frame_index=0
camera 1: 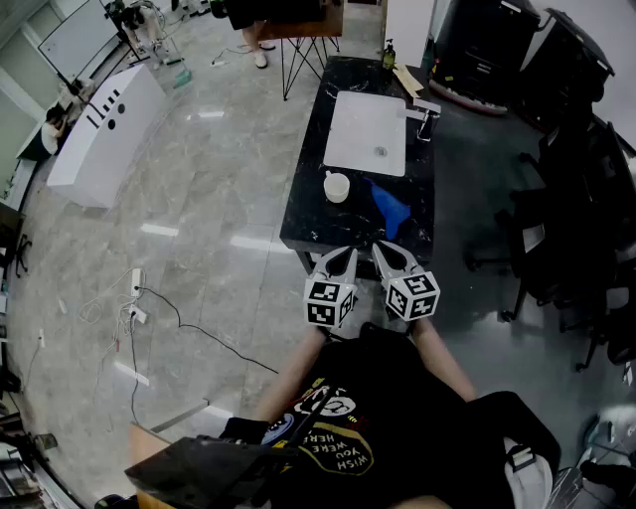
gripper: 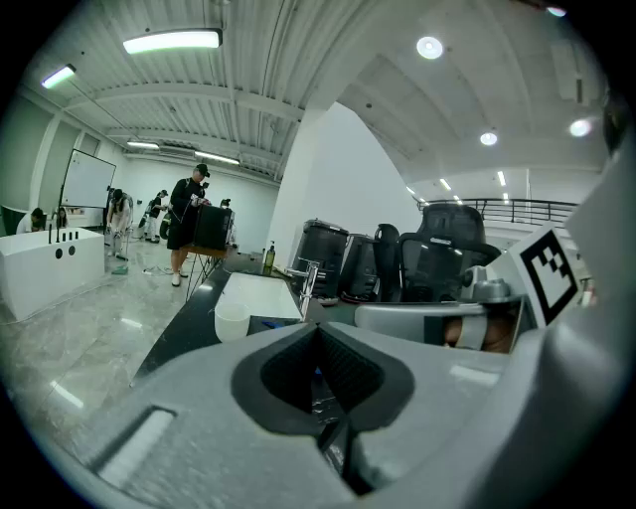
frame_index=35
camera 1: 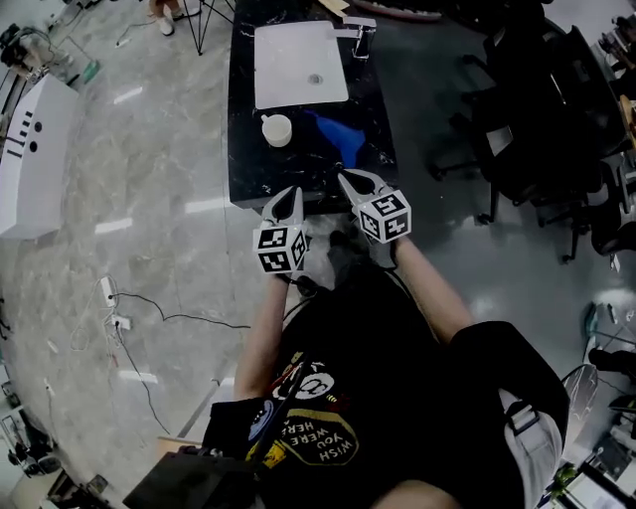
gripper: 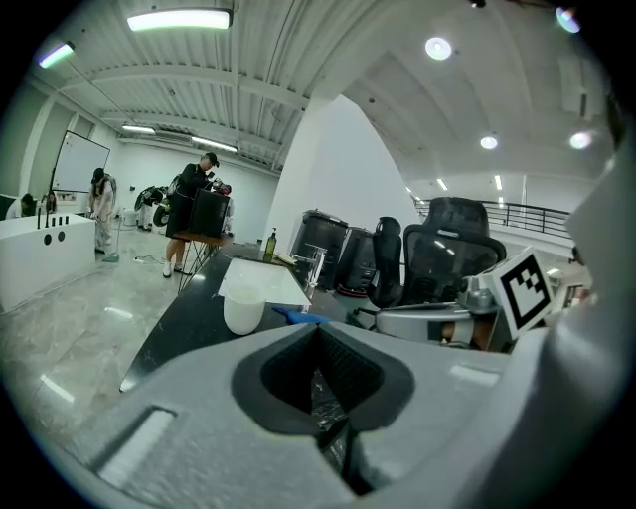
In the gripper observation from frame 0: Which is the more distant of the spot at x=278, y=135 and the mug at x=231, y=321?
the spot at x=278, y=135
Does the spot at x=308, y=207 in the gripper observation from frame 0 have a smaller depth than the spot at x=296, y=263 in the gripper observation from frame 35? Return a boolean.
false
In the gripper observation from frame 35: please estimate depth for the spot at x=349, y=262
226 centimeters
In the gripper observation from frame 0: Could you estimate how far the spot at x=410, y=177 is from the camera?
433 centimeters
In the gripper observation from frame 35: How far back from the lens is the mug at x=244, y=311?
24 centimeters
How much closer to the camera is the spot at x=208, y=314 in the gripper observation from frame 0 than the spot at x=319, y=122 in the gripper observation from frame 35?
100 centimeters
